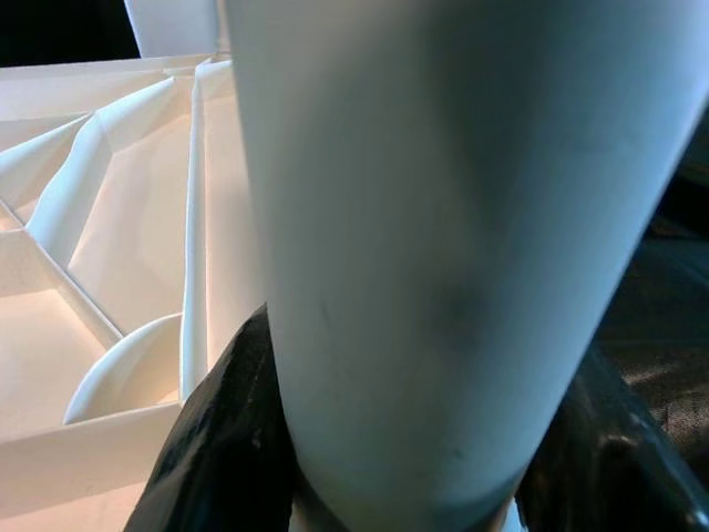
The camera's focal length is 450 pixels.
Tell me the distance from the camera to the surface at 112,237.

~8.6 inches

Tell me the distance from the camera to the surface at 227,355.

~2.6 inches

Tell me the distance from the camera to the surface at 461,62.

~1.5 inches

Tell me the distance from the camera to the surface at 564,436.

~2.3 inches

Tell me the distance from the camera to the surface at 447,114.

~1.6 inches

